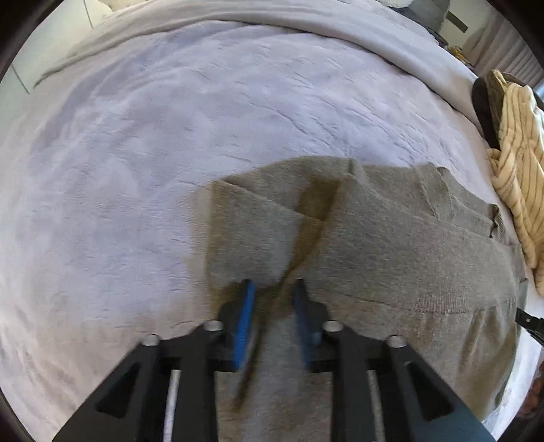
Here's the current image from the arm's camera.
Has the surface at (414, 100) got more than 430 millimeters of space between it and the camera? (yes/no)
No.
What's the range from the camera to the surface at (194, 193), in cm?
Maybe 13.0 centimeters.
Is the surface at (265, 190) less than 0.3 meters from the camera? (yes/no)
Yes.
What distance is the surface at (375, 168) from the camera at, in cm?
Roughly 15.0 centimeters from the viewpoint.
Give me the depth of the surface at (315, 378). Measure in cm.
10.6 centimeters.
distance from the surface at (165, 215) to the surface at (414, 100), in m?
My estimate is 0.332 meters.
